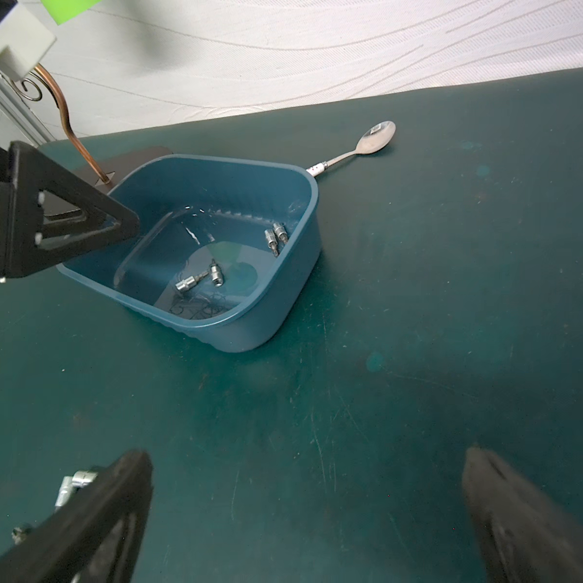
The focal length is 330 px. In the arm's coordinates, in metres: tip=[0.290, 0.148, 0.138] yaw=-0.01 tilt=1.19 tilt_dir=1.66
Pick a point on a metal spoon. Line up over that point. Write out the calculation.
Metal spoon: at (381, 132)
Where the gripper would land: (351, 534)
Gap right in the picture ≈ 0.077 m
Gap up in the picture ≈ 0.371 m
Picture right, in the arm's axes = (cos(yaw), sin(yaw)) = (cos(-0.01), sin(-0.01)) = (1.000, -0.010)
Picture up, in the arm's axes = (-sin(yaw), cos(yaw)) = (0.010, 1.000)
Move = gap right × picture right + gap up × picture up = 0.077 × (1.000, -0.010) + 0.371 × (0.010, 1.000) = (0.081, 0.370) m
Goal = tip + move = (0.290, 0.148) + (0.081, 0.370) = (0.371, 0.518) m
Length of the move = √(0.081² + 0.370²) = 0.379 m
Lined up already (within 0.02 m)? 0.379 ≥ 0.02, so no
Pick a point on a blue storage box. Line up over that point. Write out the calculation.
Blue storage box: at (206, 203)
Where the gripper would land: (351, 534)
Gap right in the picture ≈ -0.138 m
Gap up in the picture ≈ 0.300 m
Picture right, in the arm's axes = (cos(yaw), sin(yaw)) = (cos(-0.01), sin(-0.01)) = (1.000, -0.010)
Picture up, in the arm's axes = (-sin(yaw), cos(yaw)) = (0.010, 1.000)
Move = gap right × picture right + gap up × picture up = -0.138 × (1.000, -0.010) + 0.300 × (0.010, 1.000) = (-0.135, 0.301) m
Goal = tip + move = (0.290, 0.148) + (-0.135, 0.301) = (0.155, 0.449) m
Length of the move = √((-0.135)² + 0.301²) = 0.330 m
Lined up already (within 0.02 m)? 0.330 ≥ 0.02, so no
